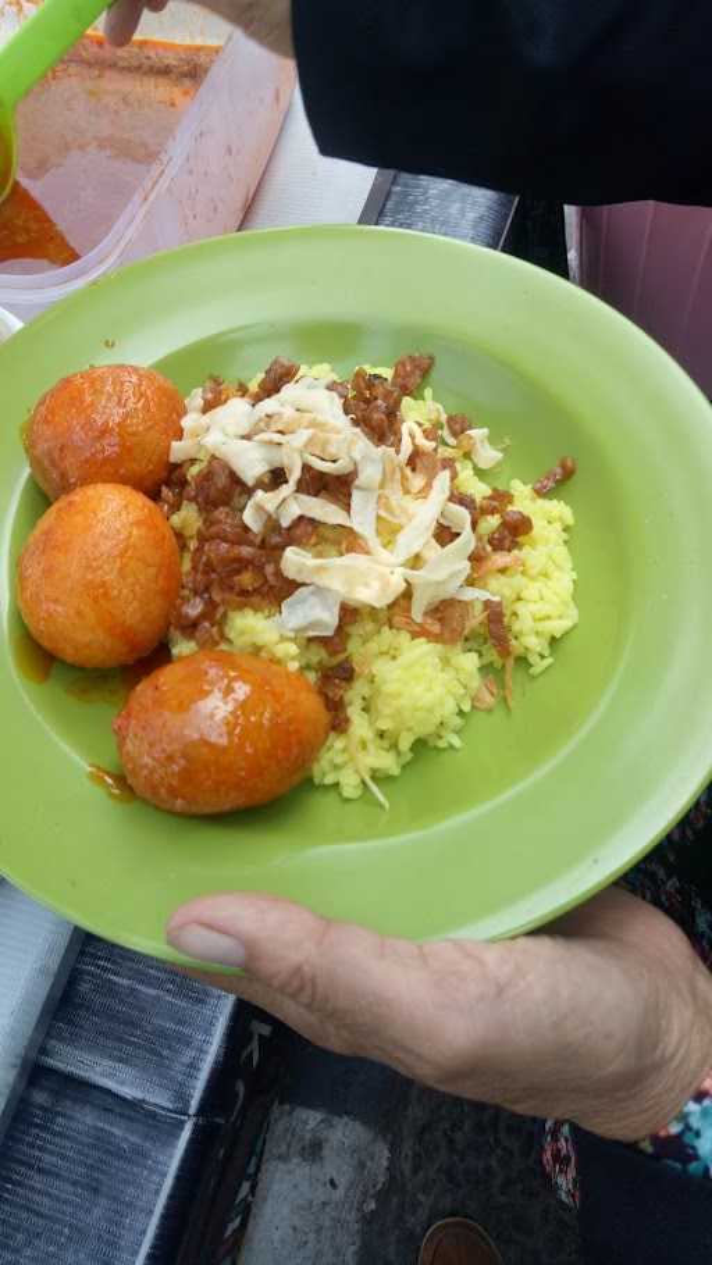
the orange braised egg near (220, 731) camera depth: 34.1 centimetres
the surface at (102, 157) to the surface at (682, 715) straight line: 30.9 centimetres
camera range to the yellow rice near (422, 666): 37.9 centimetres
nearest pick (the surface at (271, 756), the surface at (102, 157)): The surface at (271, 756)
